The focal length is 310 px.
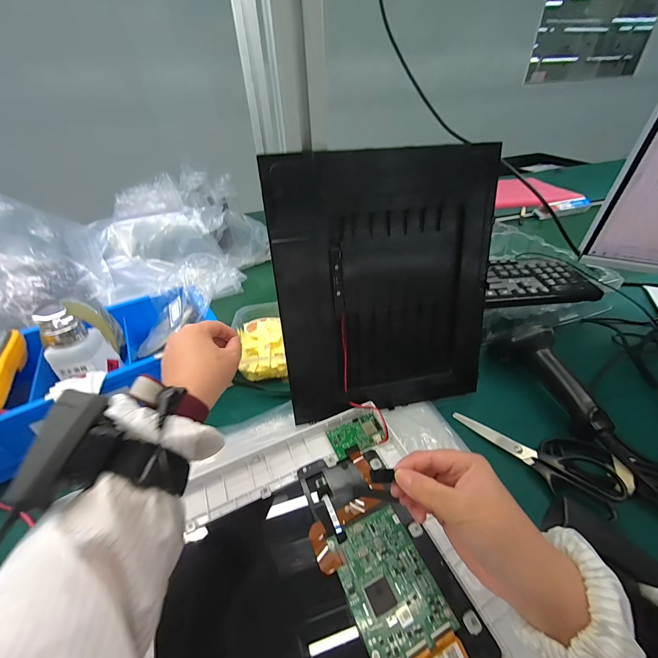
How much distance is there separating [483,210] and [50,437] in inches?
16.50

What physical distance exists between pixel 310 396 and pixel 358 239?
0.184m

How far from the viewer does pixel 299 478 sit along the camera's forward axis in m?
0.329

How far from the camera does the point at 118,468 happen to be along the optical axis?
7.93 inches

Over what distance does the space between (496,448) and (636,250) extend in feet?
1.279

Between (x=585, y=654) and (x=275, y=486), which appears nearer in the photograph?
(x=585, y=654)

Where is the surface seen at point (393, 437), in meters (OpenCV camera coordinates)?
(0.074, 0.124, 0.352)

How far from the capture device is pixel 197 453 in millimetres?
235

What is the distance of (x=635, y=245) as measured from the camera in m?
0.464

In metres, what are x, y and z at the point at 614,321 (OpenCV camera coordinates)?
(0.518, -0.013, 0.559)

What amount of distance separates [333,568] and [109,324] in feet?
1.362

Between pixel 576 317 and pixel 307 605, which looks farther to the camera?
pixel 576 317

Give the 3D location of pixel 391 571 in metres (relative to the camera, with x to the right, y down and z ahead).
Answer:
(0.052, 0.204, 0.260)

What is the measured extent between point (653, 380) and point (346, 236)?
47.8 cm

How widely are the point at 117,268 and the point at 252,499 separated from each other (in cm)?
57.3

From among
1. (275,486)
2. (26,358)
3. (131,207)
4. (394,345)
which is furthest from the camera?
(131,207)

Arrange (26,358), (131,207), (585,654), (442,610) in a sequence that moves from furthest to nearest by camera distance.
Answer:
(131,207) > (26,358) > (442,610) > (585,654)

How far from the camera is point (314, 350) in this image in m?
0.344

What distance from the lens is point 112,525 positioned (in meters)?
0.175

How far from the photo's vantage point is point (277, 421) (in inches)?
15.07

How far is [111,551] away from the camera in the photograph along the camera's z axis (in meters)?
0.169

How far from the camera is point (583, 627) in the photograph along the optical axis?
18.0 cm
